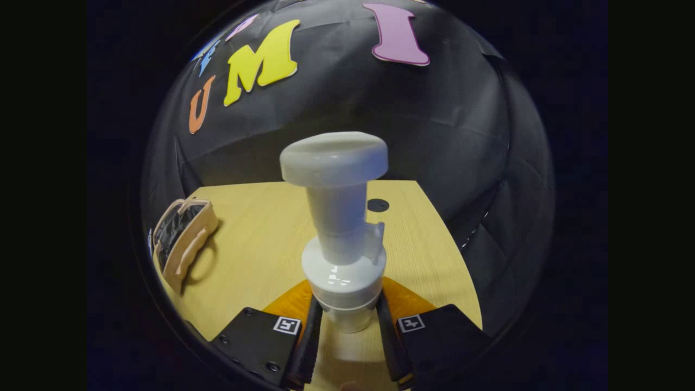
Prompt: what depth is the spot at pixel (410, 85) at
1: 37 cm
2: 74 cm
Response: 1

Prompt: Which is further off, the spot at pixel (394, 318) or the spot at pixel (393, 241)?
1: the spot at pixel (393, 241)
2: the spot at pixel (394, 318)
Response: 1

Prompt: The spot at pixel (373, 134) is how far from the spot at pixel (410, 85)?
1: 13 cm
2: 8 cm
3: 22 cm
4: 38 cm
Response: 3

Prompt: Q: distance between the spot at pixel (394, 318) and the spot at pixel (393, 241)?
1: 41 cm
2: 24 cm
Response: 2

Prompt: How far does the camera sit from the spot at pixel (373, 134)?
1: 49 cm
2: 111 cm
3: 74 cm
Response: 1

Prompt: I want to know how far the spot at pixel (426, 102) is from the camera.
1: 364 cm
2: 40 cm
3: 84 cm
4: 174 cm
Response: 2

Prompt: Taking 10 cm as the threshold, is the spot at pixel (267, 268) beyond it from the camera?
1: Yes
2: No
Response: 1

